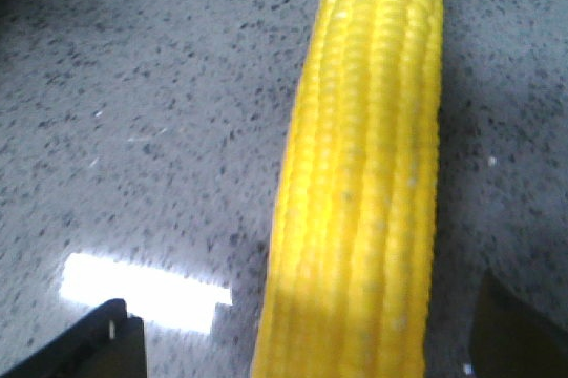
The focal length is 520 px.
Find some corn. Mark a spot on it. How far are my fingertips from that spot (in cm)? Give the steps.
Where the fingertips would meet: at (308, 332), depth ≈ 11.7 cm
Corn: at (338, 365), depth ≈ 13.7 cm
Ahead = object depth - fingertip depth = 13.7 - 11.7 = 2.0 cm
Right of the fingertips ≈ 0.9 cm
Down from the fingertips ≈ 1.4 cm
Total distance = sqrt(ahead^2 + right^2 + down^2) = sqrt(2.0^2 + 0.9^2 + 1.4^2) = 2.6 cm
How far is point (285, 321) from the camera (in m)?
0.14
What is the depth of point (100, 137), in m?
0.20
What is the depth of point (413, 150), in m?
0.15
